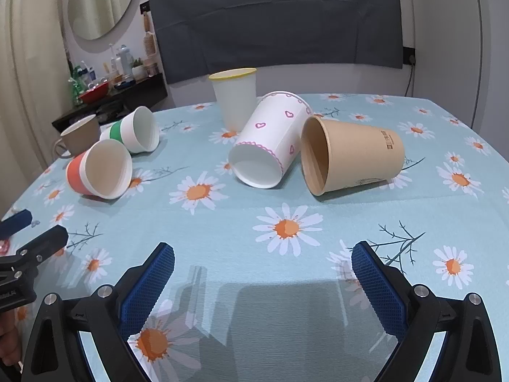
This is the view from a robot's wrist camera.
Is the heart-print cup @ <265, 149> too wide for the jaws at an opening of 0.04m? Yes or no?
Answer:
Yes
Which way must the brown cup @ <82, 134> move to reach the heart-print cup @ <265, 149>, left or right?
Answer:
Right
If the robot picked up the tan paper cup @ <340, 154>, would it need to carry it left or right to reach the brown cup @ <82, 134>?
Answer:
Left
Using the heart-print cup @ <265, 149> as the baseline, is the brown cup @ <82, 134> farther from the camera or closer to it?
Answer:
Farther
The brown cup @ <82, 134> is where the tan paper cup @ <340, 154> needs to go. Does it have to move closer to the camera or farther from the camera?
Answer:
Farther
